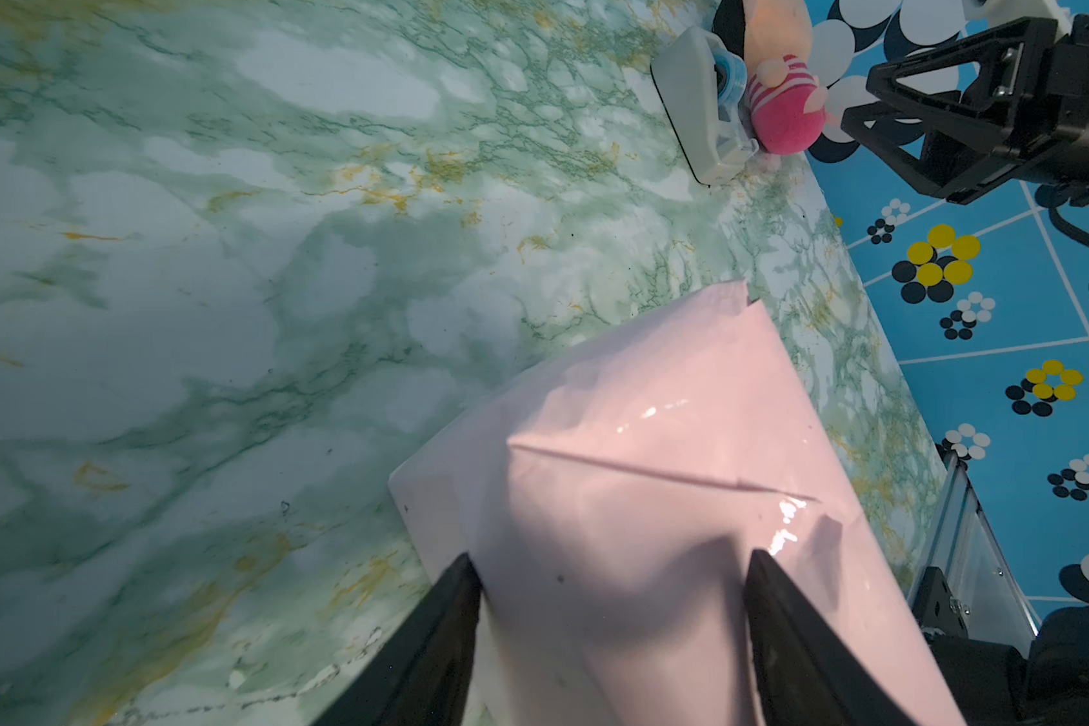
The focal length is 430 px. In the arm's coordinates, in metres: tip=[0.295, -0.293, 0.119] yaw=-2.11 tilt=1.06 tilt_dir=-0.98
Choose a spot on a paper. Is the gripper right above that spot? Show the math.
Paper: pixel (633, 401)
Going straight down, the gripper lands at: (605, 575)
Offset right in the image ≈ -0.009 m, ignoring height (the point only appears right of the landing spot because of the viewpoint)
Offset up in the image ≈ 0.030 m
Image right, in the arm's axes = (cos(yaw), sin(yaw)) = (cos(-2.11), sin(-2.11)) = (-0.513, -0.858)
Image up, in the arm's axes = (-sin(yaw), cos(yaw)) = (0.858, -0.513)
Move = offset right × image right + offset up × image up = -0.009 × (-0.513, -0.858) + 0.030 × (0.858, -0.513) = (0.030, -0.008) m
Goal = tip + move = (0.295, -0.293) + (0.030, -0.008) = (0.325, -0.301) m
Length of the move = √(0.030² + (-0.008)²) = 0.031 m
Lined up (within 0.02 m)? 0.031 ≥ 0.02, so no
